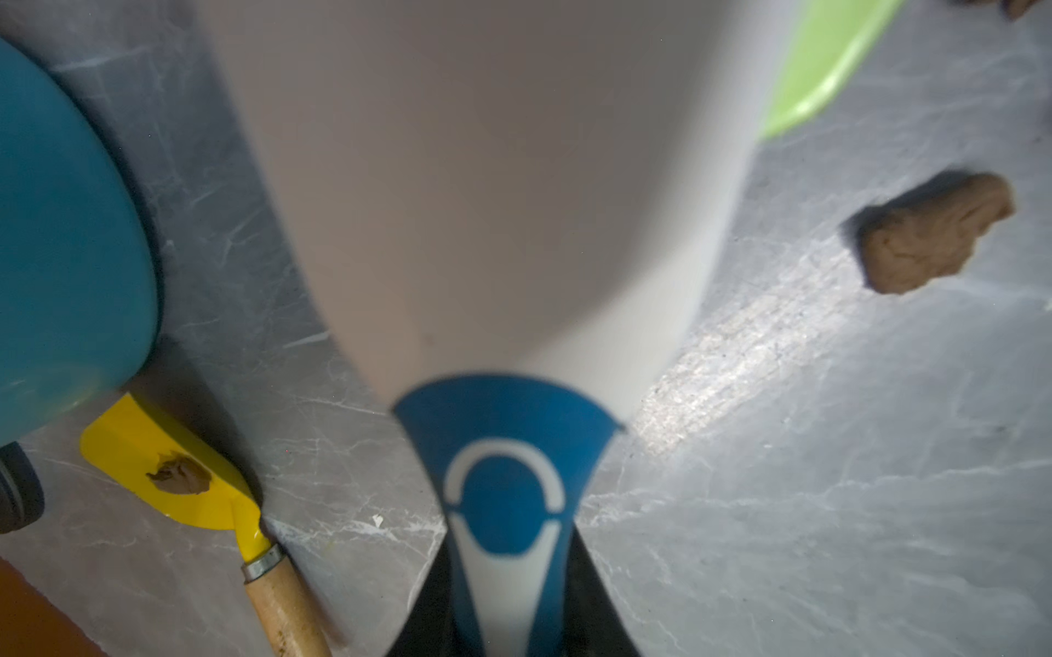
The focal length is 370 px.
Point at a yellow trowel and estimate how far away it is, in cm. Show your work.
Location: (137, 443)
Edges: (108, 410), (317, 625)
Apparent size = √((317 − 108)² + (625 − 410)²) = 300 px
Real size ≈ 14.6 cm
Distance from the camera = focal length × real size ÷ apparent size = 370 × 14.6 ÷ 300 = 18.0 cm
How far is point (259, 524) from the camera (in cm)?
20.7
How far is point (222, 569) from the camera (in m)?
0.233
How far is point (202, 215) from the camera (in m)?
0.147
